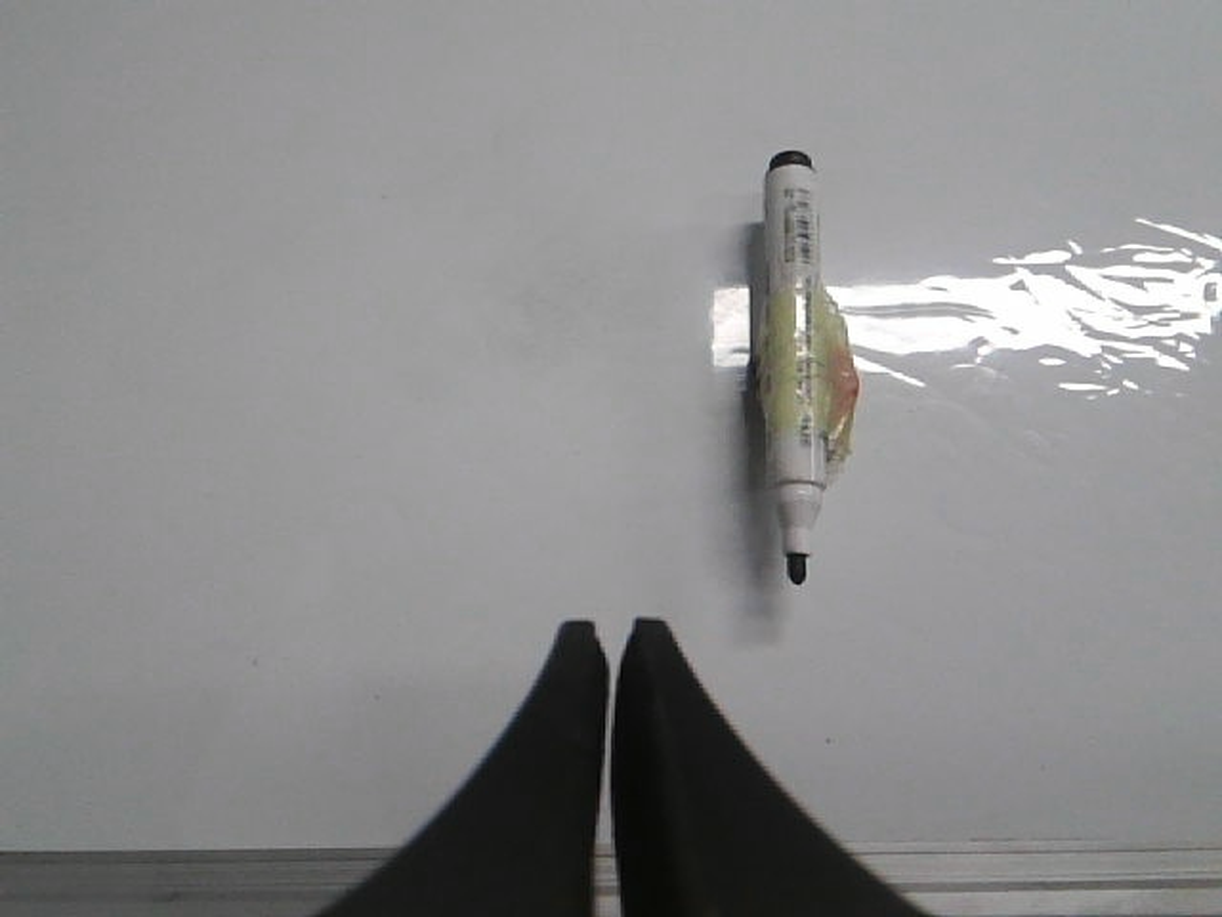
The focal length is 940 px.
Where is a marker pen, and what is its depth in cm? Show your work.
Position in the image: (802, 365)
Endpoints: (751, 375), (852, 358)
Size in pixels = √((852 - 751)² + (375 - 358)²) = 102 px
Actual size ≈ 2.9 cm
Distance from the camera = focal length · actual size / size in pixels = 940 · 2.9 / 102 = 26.7 cm
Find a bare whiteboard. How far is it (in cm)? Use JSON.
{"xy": [289, 383], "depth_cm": 29.7}
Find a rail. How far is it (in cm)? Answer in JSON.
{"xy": [193, 877], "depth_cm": 24.8}
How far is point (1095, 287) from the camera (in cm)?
29.4
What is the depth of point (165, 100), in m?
0.339
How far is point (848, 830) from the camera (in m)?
0.240
